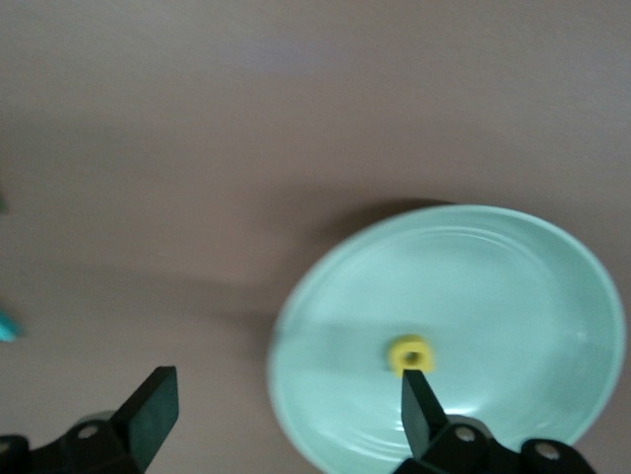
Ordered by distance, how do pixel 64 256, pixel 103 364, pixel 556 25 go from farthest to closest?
pixel 103 364
pixel 64 256
pixel 556 25

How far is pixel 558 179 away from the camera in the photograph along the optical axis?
0.21 meters

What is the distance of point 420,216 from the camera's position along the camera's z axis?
7.47 inches

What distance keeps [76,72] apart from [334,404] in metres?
0.24

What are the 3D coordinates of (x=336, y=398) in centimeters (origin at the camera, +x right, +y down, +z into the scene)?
(1.2, 10.2, 24.2)

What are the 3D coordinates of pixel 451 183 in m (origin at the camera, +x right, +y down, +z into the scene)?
(0.072, -0.030, 0.207)

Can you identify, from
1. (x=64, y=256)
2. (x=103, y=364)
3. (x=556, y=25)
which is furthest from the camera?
(x=103, y=364)

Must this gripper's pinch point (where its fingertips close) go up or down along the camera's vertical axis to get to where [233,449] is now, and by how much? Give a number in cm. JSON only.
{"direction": "down", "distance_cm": 8.8}

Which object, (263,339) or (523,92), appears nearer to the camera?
(523,92)

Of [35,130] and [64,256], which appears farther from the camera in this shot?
[64,256]

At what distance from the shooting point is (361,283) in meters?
0.22

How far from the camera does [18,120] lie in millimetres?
195

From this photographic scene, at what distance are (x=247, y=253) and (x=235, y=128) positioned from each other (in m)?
0.07

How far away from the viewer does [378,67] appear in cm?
18.9

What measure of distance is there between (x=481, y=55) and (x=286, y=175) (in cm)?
11.4

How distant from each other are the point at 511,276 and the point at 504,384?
0.250ft

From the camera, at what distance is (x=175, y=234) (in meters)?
0.21

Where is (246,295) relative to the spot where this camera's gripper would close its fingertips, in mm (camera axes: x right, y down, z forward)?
(-31, -26, 63)

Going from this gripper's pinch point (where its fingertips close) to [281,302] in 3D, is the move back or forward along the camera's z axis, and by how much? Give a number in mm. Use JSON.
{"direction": "forward", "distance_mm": 64}

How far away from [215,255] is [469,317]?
0.504 ft

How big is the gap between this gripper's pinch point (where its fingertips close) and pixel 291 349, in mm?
57

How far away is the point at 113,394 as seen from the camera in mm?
250

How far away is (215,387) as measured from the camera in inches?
9.76

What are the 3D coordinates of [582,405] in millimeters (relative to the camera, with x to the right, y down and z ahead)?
(159, 100, 228)

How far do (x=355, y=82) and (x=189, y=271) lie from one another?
5.44 inches

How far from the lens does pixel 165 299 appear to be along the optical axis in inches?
8.96
